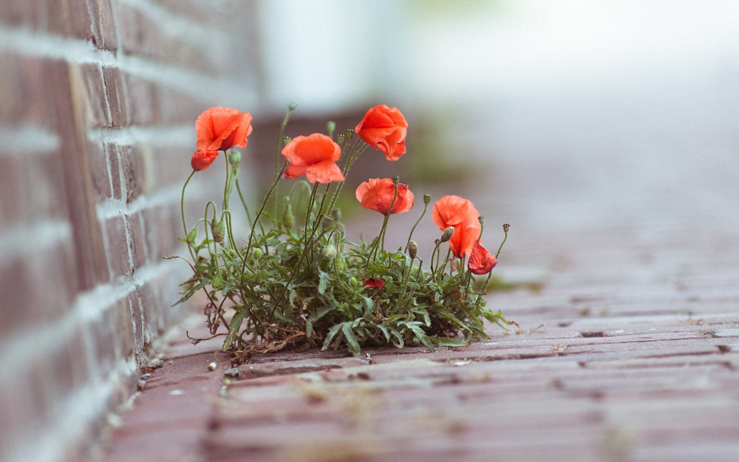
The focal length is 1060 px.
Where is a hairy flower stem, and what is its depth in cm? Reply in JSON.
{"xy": [260, 213], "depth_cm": 108.6}
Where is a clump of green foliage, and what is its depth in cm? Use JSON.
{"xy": [322, 277], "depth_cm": 107.0}
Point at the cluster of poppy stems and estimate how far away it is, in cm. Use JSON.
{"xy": [369, 192], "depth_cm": 108.4}
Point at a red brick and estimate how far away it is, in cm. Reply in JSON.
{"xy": [117, 246], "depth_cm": 105.7}
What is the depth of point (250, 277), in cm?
109.2
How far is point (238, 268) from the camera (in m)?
1.102
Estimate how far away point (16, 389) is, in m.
0.814
